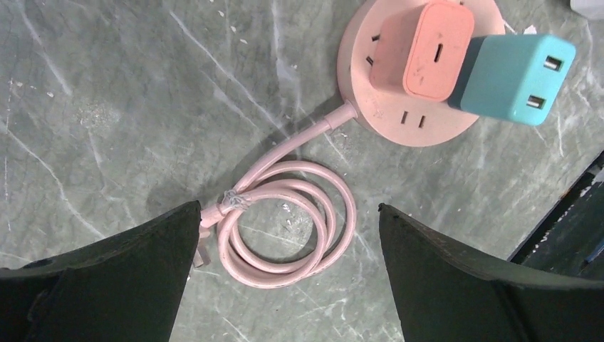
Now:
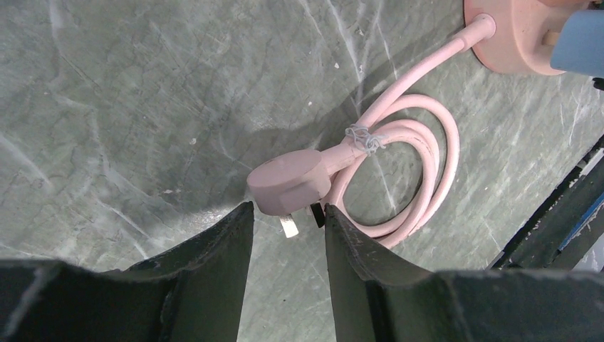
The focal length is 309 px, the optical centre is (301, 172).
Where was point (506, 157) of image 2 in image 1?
[474, 180]
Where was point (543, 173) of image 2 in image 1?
[533, 187]
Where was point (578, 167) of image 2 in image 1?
[590, 174]
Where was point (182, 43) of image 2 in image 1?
[166, 155]
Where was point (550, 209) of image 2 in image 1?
[560, 220]
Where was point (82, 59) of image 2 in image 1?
[114, 175]
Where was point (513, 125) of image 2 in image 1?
[473, 151]
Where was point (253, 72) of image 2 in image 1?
[213, 161]
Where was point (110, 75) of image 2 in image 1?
[130, 181]
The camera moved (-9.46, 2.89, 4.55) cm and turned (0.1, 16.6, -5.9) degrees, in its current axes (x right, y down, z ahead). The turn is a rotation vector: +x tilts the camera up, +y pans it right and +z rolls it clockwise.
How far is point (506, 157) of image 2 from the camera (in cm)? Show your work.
Match in image 1: (474, 180)
Lens distortion: small
Corrected for the turn = (474, 180) rotated by (-0.1, -16.6, 5.9) degrees = (369, 191)
Shift in x = 369 - 506 = -137 px
Pixels from centre = 369 - 301 = 68 px
Depth = (focal length · move right - pixels from centre · move ahead) / shift = (309 · (-9.46) - 68 · 4.55) / (-137) = (-2923.14 - 309.4) / (-137) = -3232.54 / (-137) = 23.6 cm
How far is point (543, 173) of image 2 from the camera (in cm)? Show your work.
Match in image 1: (533, 187)
Lens distortion: small
Corrected for the turn = (533, 187) rotated by (-0.1, -16.6, 5.9) degrees = (413, 201)
Shift in x = 413 - 543 = -130 px
Pixels from centre = 413 - 301 = 112 px
Depth = (focal length · move right - pixels from centre · move ahead) / shift = (309 · (-9.46) - 112 · 4.55) / (-130) = (-2923.14 - 509.6) / (-130) = -3432.74 / (-130) = 26.4 cm
